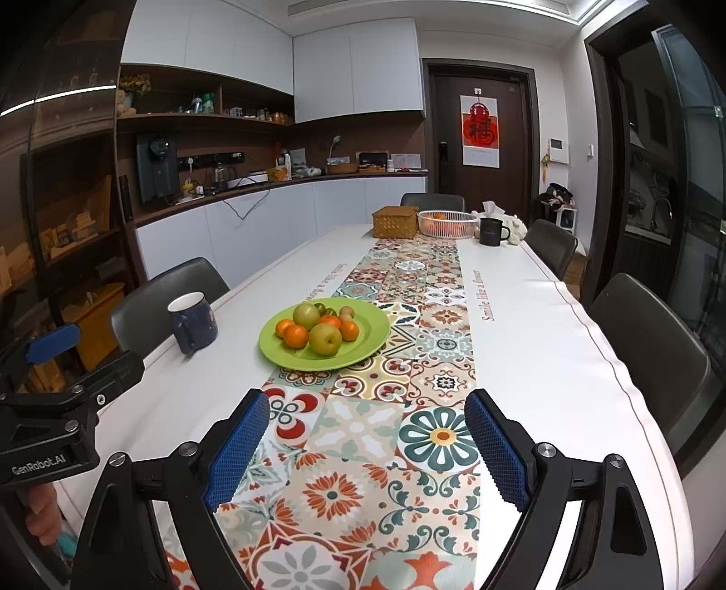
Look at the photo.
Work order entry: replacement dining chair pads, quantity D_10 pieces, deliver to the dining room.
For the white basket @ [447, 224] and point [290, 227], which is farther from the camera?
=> point [290, 227]
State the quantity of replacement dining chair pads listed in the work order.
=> The work order lists D_10 pieces of replacement dining chair pads.
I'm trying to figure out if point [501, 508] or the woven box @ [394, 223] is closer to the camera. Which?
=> point [501, 508]
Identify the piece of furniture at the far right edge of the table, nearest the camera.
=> It is a dark grey chair.
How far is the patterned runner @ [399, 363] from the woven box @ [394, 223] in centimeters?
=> ~73.5 centimeters
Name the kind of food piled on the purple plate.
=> The plate is green; it holds fruit.
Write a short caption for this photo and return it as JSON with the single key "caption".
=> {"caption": "A gripper reaches over a long dining table set with fruit, mugs and baskets."}
